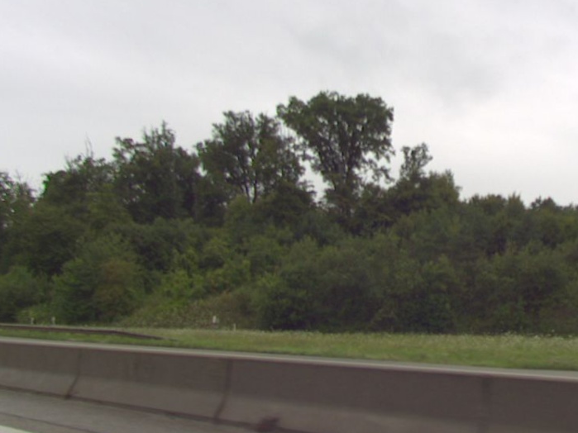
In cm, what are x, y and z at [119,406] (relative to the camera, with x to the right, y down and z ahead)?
(-238, 264, 1198)

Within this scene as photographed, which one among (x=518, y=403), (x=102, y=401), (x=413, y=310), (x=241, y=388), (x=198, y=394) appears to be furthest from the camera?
(x=413, y=310)

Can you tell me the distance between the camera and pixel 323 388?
9.07 metres

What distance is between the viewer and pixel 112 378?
12514mm

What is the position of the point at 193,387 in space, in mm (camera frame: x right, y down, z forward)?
(-1237, 2190, 10969)

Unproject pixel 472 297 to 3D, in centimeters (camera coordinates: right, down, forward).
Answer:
(1761, 753, 7703)

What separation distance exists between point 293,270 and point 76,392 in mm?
66284

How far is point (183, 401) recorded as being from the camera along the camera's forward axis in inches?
428

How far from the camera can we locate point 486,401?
7.35 metres

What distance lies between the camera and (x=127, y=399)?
12009 mm

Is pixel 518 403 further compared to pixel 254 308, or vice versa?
pixel 254 308

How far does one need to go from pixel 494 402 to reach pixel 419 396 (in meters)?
0.92

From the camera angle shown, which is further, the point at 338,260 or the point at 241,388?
the point at 338,260

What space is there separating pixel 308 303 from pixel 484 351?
42.8m

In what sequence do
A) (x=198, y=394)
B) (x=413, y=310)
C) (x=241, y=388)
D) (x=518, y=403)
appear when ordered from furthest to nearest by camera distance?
1. (x=413, y=310)
2. (x=198, y=394)
3. (x=241, y=388)
4. (x=518, y=403)

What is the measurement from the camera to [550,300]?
7673cm

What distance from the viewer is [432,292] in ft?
252

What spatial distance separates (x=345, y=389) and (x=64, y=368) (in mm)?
6551

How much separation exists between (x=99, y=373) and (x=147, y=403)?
1638mm

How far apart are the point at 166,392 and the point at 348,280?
218 ft

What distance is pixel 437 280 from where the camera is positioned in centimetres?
7700

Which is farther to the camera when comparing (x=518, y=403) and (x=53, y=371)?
(x=53, y=371)

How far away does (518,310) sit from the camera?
75.8 m
